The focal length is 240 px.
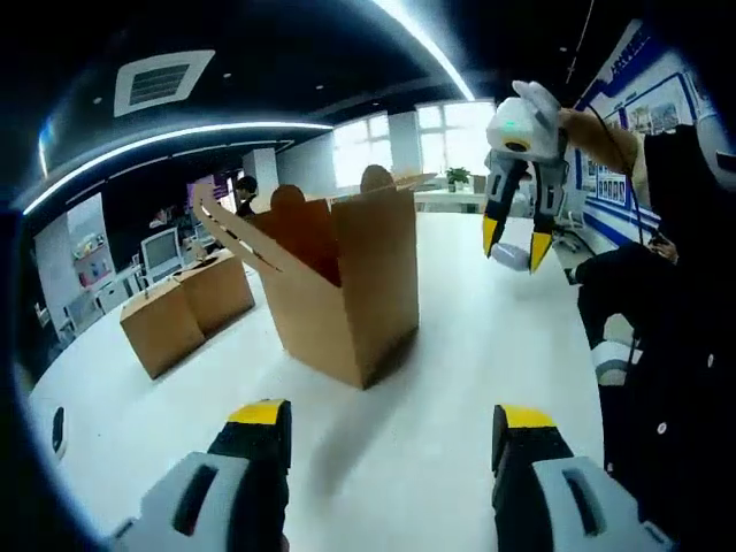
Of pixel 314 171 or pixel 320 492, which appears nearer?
pixel 320 492

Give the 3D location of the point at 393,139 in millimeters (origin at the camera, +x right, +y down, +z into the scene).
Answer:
(159, -3133, 4183)

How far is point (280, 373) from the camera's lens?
19.4cm

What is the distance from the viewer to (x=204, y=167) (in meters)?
3.740

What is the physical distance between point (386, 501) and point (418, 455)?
0.034 meters

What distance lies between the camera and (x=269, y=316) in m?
0.290

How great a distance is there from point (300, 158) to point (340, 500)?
643.9 centimetres

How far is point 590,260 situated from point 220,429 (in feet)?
3.517

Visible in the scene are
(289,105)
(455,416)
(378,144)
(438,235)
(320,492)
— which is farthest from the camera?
(378,144)

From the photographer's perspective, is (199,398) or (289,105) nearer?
(199,398)

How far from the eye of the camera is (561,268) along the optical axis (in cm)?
32.9

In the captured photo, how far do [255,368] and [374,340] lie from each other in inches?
4.87

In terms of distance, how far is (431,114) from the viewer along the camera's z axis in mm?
3644

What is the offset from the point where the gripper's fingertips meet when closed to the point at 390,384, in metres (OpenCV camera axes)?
(0.006, 0.017, 0.050)

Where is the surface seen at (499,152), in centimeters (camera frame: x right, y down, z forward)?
(12.0, -15.0, 20.4)

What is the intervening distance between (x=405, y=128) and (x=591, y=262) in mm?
4614

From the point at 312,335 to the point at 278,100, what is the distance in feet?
14.171

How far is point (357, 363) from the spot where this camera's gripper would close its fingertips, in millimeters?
41

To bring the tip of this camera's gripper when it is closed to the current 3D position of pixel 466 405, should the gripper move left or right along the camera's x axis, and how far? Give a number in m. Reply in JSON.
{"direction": "right", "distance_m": 0.057}

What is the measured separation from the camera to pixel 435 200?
2.184 meters

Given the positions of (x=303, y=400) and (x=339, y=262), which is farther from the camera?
(x=303, y=400)

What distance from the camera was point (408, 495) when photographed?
0.315 ft

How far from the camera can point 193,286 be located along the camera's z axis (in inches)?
9.28

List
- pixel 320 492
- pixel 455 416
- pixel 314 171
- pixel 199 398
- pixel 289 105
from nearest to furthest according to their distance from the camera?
pixel 320 492 → pixel 455 416 → pixel 199 398 → pixel 289 105 → pixel 314 171

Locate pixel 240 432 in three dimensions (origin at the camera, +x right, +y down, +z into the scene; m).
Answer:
(-0.055, 0.053, 0.070)

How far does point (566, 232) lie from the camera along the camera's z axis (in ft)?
9.101

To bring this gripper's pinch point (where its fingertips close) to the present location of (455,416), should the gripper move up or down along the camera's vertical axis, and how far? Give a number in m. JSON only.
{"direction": "down", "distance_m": 0.029}
